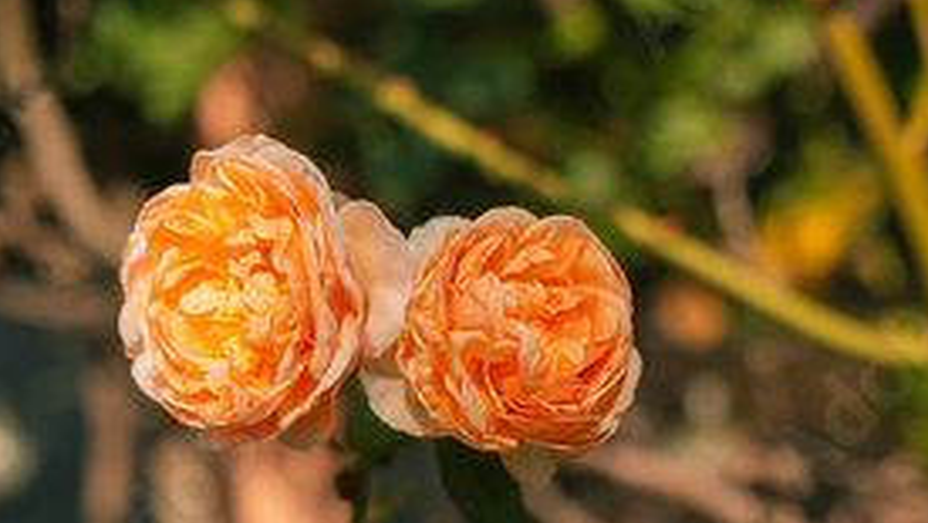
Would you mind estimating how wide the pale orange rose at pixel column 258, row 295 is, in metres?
approximately 0.07 metres
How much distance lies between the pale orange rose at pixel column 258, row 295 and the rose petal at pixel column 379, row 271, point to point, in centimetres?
approximately 3 centimetres
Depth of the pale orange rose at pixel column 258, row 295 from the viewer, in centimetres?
approximately 53 centimetres
